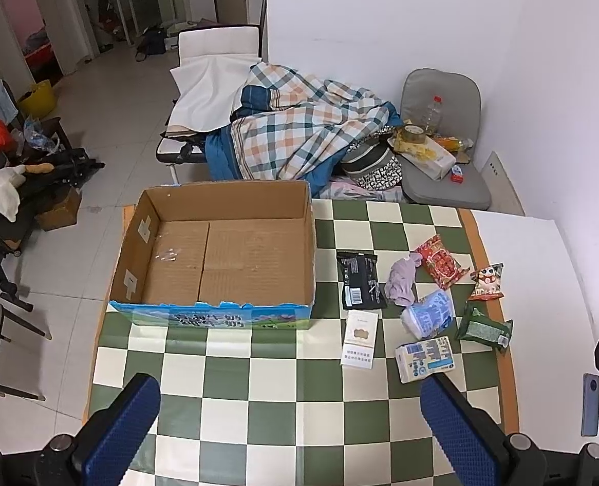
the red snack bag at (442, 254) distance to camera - 62 centimeters
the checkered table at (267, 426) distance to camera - 46 centimeters
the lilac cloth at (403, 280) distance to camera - 58 centimeters
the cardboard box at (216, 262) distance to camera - 62 centimeters
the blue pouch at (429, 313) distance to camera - 54 centimeters
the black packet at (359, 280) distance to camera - 60 centimeters
